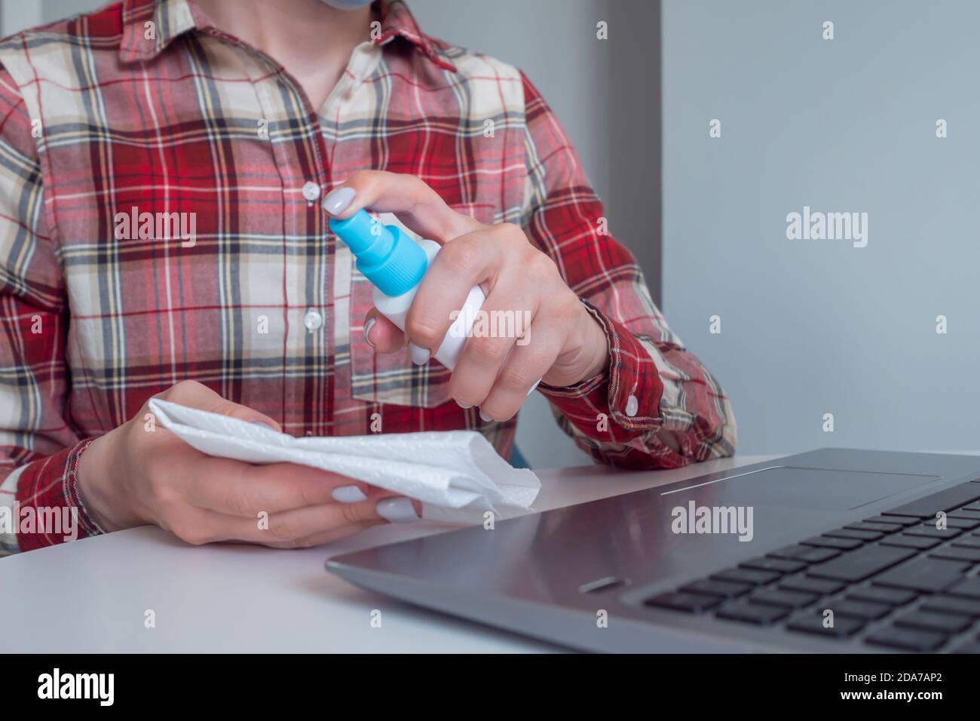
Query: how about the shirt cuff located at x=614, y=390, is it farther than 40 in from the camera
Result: No
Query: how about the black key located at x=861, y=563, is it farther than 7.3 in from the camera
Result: Yes
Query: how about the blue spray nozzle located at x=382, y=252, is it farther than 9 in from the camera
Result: Yes
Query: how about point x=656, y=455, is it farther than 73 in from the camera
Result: No
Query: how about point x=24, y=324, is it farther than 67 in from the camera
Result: No
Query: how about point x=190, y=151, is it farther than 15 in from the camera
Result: Yes
